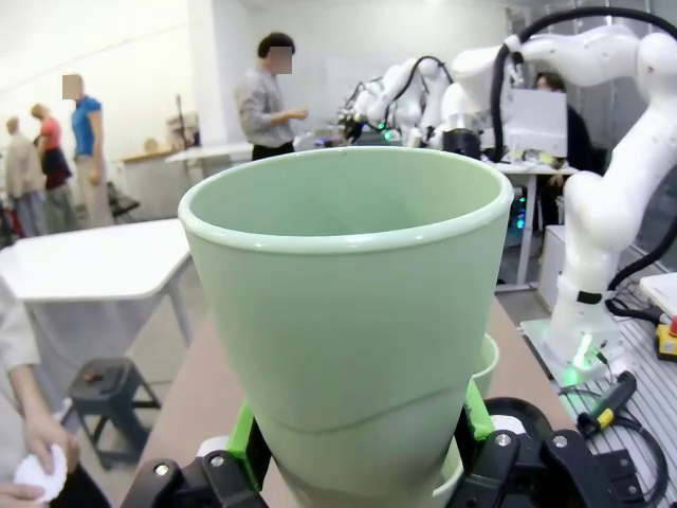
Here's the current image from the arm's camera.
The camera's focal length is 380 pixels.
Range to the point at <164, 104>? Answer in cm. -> 427.8 cm.
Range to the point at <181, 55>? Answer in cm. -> 407.7 cm.
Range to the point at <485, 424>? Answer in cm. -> 10.6 cm.
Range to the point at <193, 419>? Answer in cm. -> 50.2 cm.
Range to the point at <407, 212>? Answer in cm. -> 12.3 cm.
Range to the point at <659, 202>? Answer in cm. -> 266.8 cm.
